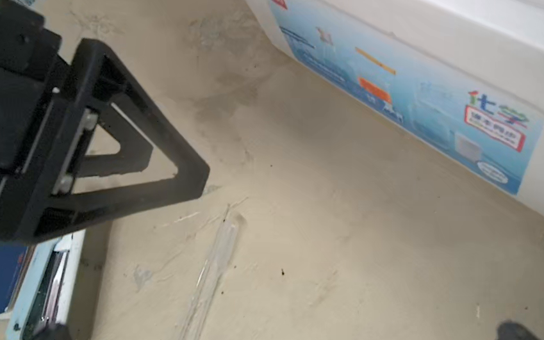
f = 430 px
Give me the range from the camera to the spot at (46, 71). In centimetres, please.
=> The spot at (46, 71) sits about 14.8 centimetres away.
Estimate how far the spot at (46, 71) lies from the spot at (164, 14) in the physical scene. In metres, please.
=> I'd say 0.315 metres.
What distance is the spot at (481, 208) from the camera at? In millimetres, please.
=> The spot at (481, 208) sits about 275 millimetres away.
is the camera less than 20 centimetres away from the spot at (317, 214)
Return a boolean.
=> False
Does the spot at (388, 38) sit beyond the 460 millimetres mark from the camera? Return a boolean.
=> False
